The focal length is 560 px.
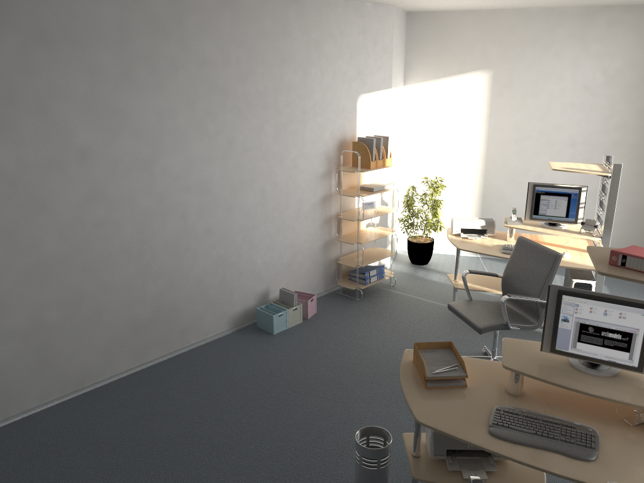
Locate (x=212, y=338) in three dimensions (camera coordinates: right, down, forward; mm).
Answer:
(-998, 878, 5071)

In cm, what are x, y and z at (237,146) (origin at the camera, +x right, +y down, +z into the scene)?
(-74, -83, 486)

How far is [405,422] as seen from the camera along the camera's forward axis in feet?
12.8

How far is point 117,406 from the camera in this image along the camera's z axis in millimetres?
4088

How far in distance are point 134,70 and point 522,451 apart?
3.51m

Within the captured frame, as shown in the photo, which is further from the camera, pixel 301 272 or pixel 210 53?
pixel 301 272

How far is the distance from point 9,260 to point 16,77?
3.90 ft

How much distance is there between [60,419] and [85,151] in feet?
6.22

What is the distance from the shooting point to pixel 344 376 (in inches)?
176

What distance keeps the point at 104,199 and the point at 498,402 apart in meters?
3.01

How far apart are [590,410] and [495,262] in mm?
4391

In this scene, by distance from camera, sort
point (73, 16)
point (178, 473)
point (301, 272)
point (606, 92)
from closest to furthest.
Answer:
point (178, 473) < point (73, 16) < point (301, 272) < point (606, 92)

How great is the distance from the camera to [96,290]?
419 cm

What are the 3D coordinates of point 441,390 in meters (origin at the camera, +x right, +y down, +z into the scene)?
(0.63, 0.79, 2.95)

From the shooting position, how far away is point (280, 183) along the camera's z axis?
209 inches

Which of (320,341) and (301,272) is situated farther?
(301,272)

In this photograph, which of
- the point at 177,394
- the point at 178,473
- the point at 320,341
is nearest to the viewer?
the point at 178,473

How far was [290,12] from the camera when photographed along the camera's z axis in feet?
16.3

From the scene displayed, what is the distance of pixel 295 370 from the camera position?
456cm

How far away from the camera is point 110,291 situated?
428 centimetres

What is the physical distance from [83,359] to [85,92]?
1968mm

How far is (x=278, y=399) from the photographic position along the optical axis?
416 cm

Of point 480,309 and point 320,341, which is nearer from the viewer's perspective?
point 480,309
